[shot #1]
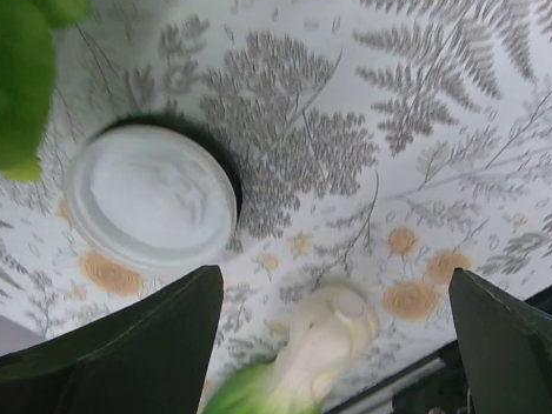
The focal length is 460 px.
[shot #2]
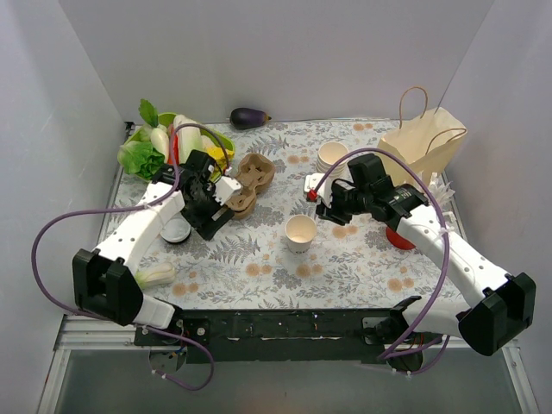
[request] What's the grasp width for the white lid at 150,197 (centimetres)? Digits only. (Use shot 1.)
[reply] 9.3
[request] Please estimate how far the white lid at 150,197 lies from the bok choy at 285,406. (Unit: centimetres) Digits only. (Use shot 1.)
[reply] 17.4
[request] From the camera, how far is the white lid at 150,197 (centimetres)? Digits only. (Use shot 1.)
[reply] 26.2
